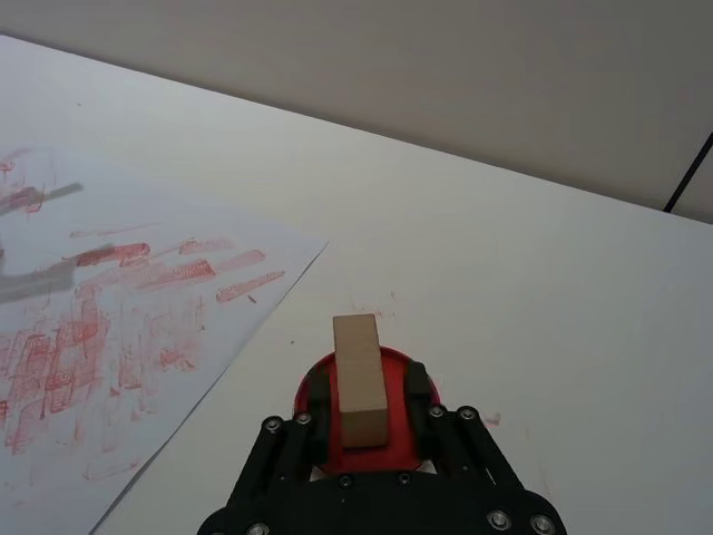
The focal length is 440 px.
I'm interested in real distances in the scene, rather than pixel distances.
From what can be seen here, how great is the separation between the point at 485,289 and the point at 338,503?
0.583 ft

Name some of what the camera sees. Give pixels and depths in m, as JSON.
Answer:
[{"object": "desk", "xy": [536, 290], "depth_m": 0.255}, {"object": "stamp", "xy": [360, 378], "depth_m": 0.155}]

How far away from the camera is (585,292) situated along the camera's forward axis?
25.5 centimetres

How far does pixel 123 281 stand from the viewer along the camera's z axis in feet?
0.82

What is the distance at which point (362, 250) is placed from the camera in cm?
27.5

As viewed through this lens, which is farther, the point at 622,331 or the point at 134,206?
the point at 134,206

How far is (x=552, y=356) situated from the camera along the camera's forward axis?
0.22 m

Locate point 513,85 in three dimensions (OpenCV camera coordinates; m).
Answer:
(0.118, -0.140, 0.334)

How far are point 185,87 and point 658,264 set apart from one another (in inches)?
17.37

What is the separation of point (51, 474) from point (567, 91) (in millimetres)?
379

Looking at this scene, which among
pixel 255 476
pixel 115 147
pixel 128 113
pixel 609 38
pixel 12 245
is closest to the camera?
pixel 255 476

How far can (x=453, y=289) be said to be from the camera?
254 mm

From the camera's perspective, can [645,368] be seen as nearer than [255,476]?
No

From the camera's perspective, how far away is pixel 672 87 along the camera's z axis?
294 millimetres

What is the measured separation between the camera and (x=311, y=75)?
0.40m

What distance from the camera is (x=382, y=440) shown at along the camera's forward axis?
6.02 inches

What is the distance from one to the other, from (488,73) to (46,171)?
345 mm

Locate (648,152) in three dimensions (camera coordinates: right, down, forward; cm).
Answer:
(21.5, -8.6, 32.1)
